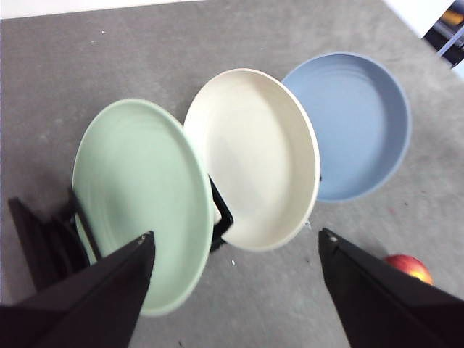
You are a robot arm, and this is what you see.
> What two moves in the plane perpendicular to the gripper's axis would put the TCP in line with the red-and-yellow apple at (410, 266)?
8.6 inches right and 7.3 inches down.
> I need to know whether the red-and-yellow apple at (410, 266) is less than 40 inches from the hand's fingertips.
Yes.
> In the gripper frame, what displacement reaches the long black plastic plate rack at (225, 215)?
0.5 inches left, 4.0 inches down and 8.5 inches forward.
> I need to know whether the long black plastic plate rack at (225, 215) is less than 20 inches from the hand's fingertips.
Yes.
